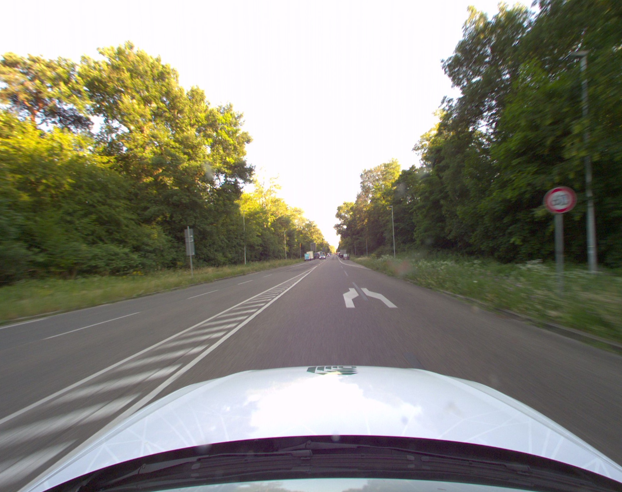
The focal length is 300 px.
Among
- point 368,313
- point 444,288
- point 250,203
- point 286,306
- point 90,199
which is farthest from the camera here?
point 250,203

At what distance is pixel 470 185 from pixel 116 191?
27578 millimetres

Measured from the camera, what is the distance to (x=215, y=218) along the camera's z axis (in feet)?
113

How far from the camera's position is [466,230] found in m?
21.7

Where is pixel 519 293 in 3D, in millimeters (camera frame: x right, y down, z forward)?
(5646, 1257, 7845)

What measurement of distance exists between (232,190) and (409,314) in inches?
1059

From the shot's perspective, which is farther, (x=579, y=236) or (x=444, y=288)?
(x=579, y=236)

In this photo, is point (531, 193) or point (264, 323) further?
point (531, 193)

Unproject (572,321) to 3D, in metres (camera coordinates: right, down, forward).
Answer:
(5.13, 1.46, 5.61)

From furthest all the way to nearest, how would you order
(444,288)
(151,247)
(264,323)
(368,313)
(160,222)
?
(160,222), (151,247), (444,288), (368,313), (264,323)

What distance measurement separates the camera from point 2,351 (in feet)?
20.7

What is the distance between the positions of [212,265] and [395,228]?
28960 mm

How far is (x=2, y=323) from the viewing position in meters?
9.80

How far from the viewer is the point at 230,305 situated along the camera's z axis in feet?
33.2

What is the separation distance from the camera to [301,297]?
11.2 metres

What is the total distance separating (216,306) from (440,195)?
77.2ft

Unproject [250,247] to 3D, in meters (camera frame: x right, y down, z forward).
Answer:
(-10.76, 0.36, 55.61)

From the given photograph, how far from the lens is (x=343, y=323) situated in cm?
686

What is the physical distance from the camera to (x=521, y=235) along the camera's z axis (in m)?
14.7

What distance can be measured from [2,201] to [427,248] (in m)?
32.0

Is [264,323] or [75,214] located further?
[75,214]

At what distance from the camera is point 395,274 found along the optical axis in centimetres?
2052

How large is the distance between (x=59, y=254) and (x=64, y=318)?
10.8 m
